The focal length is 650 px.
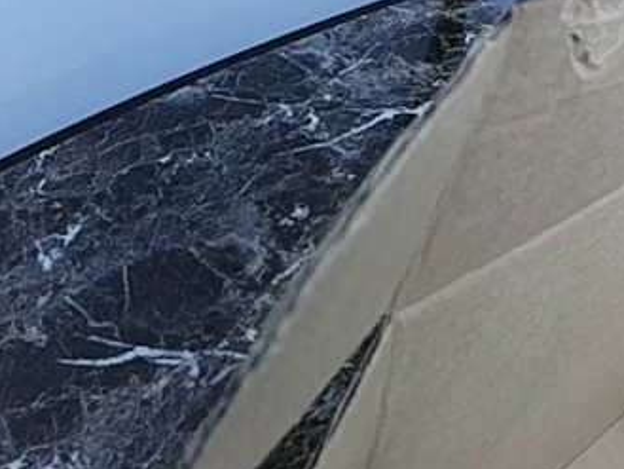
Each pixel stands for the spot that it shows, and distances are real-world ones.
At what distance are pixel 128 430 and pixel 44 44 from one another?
0.29 metres

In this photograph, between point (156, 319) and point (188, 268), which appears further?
point (188, 268)

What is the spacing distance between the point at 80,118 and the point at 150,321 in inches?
8.77

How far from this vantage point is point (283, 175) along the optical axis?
48.0 centimetres

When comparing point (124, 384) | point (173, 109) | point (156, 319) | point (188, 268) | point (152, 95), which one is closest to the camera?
point (124, 384)

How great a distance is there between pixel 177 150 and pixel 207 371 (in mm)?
191

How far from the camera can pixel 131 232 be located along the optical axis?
16.66 inches

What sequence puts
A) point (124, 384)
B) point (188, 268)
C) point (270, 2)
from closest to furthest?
point (124, 384) → point (188, 268) → point (270, 2)

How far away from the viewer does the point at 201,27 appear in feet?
1.83

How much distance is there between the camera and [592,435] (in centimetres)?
33.6

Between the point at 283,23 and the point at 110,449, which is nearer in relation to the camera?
the point at 110,449

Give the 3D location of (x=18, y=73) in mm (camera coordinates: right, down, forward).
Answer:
(-219, -120, 442)

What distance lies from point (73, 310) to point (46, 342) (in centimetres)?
2.7

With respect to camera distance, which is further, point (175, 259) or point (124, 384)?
point (175, 259)

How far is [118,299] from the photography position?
386 mm

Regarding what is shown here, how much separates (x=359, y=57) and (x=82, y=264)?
1.119 ft

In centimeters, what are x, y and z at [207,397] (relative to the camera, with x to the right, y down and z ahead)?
(-5.8, 9.0, 35.0)

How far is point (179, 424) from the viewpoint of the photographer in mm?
337

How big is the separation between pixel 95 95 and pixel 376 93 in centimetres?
24.4

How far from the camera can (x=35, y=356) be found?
13.76 inches

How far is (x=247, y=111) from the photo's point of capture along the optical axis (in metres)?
0.53

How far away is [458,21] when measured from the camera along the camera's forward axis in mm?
698

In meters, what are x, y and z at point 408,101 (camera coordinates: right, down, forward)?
(0.086, -0.119, 0.571)
